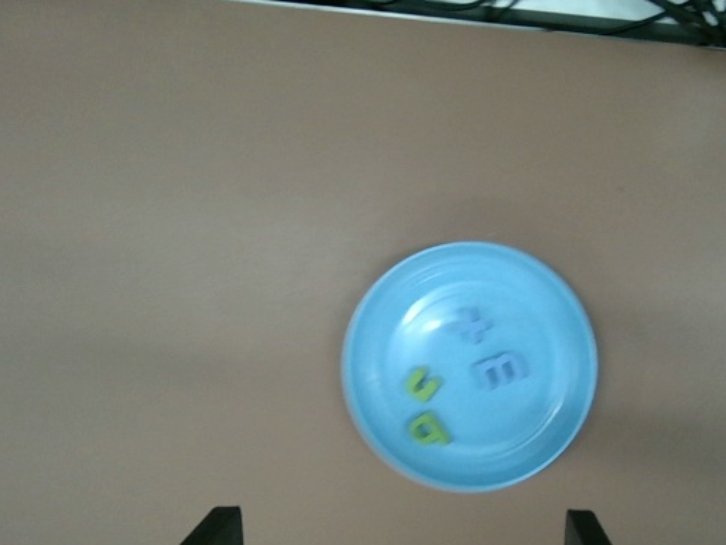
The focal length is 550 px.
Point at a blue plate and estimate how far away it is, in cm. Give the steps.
Pixel: (469, 352)
Edge pixels: (342, 366), (596, 366)
Size in the image = 596 − 342 = 254 px
Physical size ≈ 20.0 cm
Distance = focal length × physical size ÷ size in the image = 550 × 20.0 ÷ 254 = 43.3 cm
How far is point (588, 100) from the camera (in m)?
0.44
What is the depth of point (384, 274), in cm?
43.3
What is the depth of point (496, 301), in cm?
44.5
